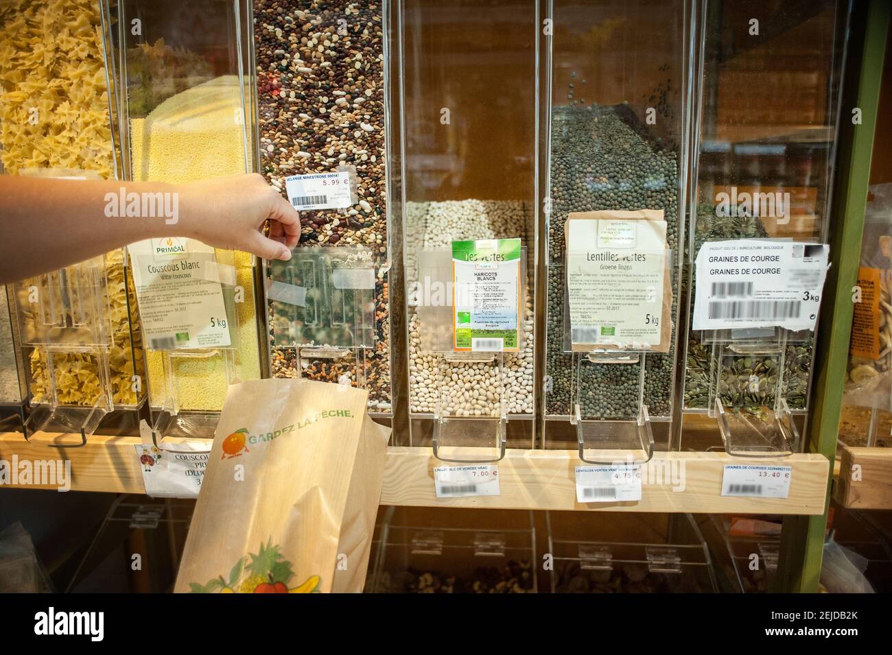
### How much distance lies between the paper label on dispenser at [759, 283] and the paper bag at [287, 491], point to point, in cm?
52.9 cm.

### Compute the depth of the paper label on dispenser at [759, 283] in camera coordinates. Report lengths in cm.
68.9 cm.

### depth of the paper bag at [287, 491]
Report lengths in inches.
24.9 in.

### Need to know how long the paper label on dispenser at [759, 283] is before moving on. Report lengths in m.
0.137 m.

